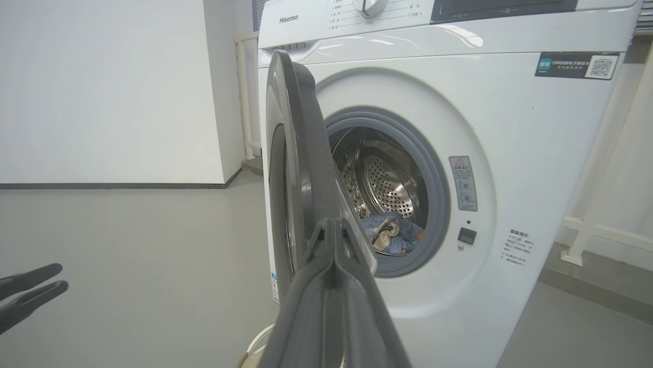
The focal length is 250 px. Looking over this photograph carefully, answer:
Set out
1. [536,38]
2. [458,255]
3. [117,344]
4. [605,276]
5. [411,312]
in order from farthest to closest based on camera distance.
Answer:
[605,276] → [117,344] → [411,312] → [458,255] → [536,38]

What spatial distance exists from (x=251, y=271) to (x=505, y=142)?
1.031 m

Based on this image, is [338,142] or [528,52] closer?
[528,52]

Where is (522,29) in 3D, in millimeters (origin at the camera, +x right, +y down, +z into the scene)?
(226, -201, 275)

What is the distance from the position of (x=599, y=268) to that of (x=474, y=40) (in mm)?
1171

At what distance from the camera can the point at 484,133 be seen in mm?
313

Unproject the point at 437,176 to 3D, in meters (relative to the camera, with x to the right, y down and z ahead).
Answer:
(0.169, -0.042, 0.377)

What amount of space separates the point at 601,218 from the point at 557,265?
0.794 ft

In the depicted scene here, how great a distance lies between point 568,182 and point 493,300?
18.9 cm

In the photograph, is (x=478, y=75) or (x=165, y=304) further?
(x=165, y=304)

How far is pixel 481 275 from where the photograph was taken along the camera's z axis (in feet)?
1.198

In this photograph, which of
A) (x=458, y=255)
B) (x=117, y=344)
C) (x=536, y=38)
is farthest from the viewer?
(x=117, y=344)

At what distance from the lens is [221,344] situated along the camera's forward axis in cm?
75.1

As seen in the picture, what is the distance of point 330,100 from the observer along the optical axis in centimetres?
46.2

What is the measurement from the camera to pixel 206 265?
3.749 feet

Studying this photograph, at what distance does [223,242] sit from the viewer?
1.306 metres

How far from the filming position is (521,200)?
301 millimetres

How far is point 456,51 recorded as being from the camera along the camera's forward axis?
0.312 m

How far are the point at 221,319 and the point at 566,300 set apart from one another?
1.238 metres

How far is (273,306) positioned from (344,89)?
76.1cm

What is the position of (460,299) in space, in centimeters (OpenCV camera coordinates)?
(21.6, 15.2, 39.8)

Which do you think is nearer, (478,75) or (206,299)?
(478,75)

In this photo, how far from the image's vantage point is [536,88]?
0.270m
